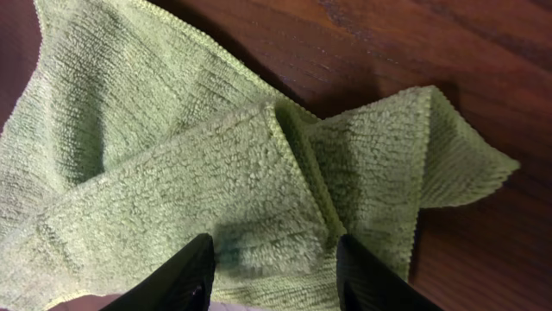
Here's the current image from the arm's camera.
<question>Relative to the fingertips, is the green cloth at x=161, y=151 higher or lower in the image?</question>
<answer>Higher</answer>
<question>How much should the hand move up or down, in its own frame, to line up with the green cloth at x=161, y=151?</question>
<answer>2.8 centimetres up</answer>
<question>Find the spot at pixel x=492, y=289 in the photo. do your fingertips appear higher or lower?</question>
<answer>Higher</answer>
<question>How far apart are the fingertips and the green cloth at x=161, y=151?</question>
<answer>About 5.6 centimetres</answer>
